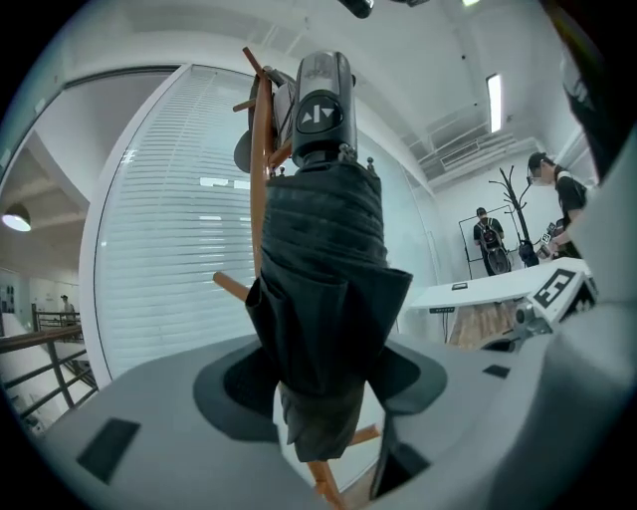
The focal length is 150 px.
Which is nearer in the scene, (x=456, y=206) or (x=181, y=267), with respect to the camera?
(x=181, y=267)

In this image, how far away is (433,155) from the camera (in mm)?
2451

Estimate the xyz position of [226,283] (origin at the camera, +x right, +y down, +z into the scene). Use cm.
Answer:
(-12.1, 3.8, 17.7)

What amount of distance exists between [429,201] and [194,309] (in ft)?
9.783

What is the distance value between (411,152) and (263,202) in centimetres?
371.4

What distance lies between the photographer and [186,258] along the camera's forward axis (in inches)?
11.11

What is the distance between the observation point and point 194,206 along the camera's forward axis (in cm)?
31.2

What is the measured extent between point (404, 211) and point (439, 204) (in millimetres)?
2546

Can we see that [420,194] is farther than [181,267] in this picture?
Yes

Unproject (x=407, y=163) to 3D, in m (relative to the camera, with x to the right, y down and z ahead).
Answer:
(1.308, -1.341, 1.836)

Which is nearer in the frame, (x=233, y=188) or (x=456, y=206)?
(x=233, y=188)

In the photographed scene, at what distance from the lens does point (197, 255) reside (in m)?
0.300

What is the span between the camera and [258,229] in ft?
0.481

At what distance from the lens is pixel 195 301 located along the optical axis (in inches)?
10.85

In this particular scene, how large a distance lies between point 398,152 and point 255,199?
2355mm

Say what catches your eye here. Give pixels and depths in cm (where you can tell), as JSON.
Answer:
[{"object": "wooden coat stand", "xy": [260, 190], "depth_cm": 15.4}, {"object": "folded black umbrella", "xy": [323, 280]}]

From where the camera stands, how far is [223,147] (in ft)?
1.261

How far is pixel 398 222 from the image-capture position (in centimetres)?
100.7
